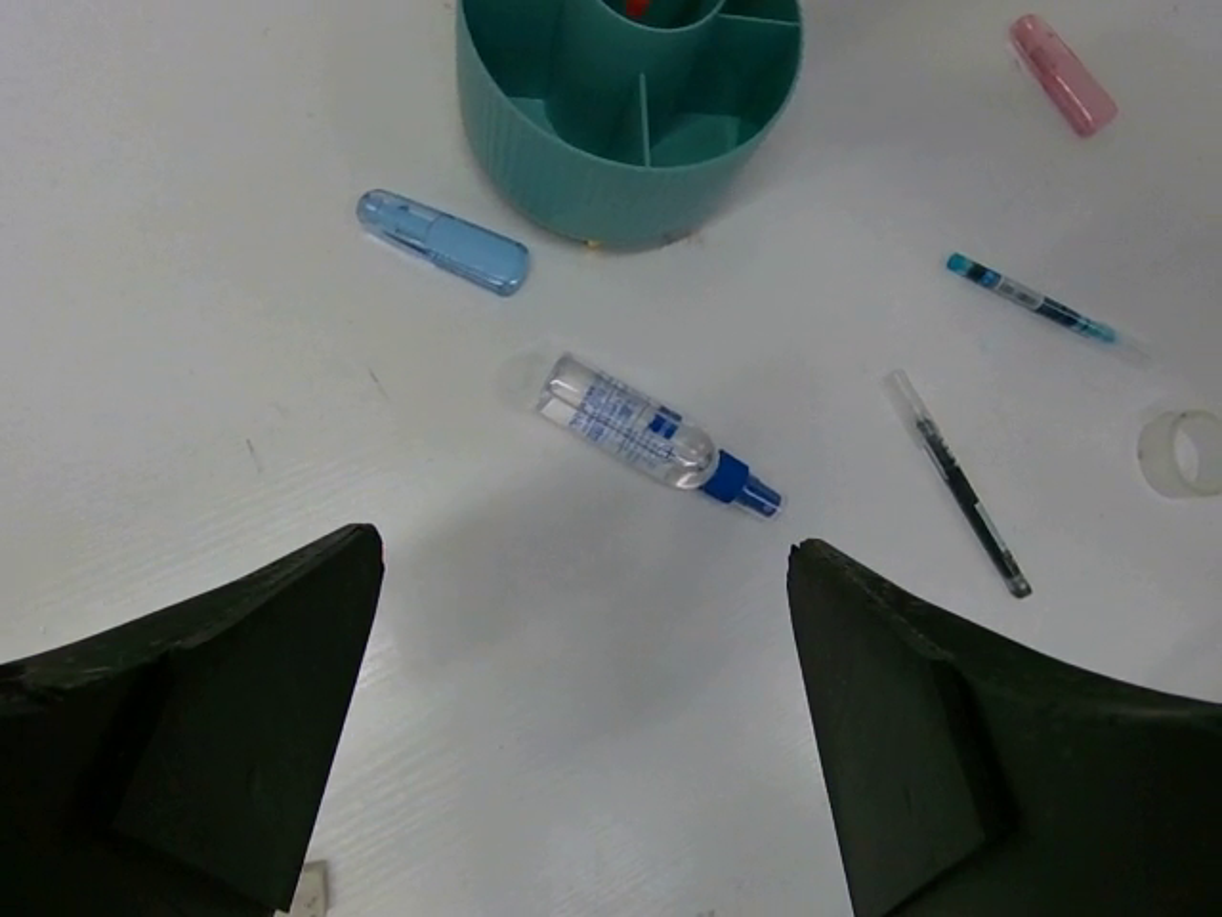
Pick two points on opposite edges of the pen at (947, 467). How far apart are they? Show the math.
Actual size ≈ 14.2 cm
Edges: (889, 374), (1028, 595)
Size in the image = √((1028 - 889)² + (595 - 374)²) = 261 px
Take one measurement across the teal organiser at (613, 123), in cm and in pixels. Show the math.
Actual size ≈ 13.8 cm
Edges: (464, 124), (774, 124)
Size in the image = 774 - 464 = 310 px
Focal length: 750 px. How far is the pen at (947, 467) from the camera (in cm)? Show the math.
Depth = focal length · actual size / size in the image = 750 · 14.2 / 261 = 40.8 cm
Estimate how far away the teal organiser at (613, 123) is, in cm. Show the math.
Depth = focal length · actual size / size in the image = 750 · 13.8 / 310 = 33.4 cm
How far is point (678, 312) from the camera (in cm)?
39.4
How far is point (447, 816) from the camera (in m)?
0.334
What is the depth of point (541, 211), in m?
0.350
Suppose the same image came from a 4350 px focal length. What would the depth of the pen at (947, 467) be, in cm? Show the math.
Depth = focal length · actual size / size in the image = 4350 · 14.2 / 261 = 236.7 cm
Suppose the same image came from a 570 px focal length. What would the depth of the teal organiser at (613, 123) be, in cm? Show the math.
Depth = focal length · actual size / size in the image = 570 · 13.8 / 310 = 25.4 cm
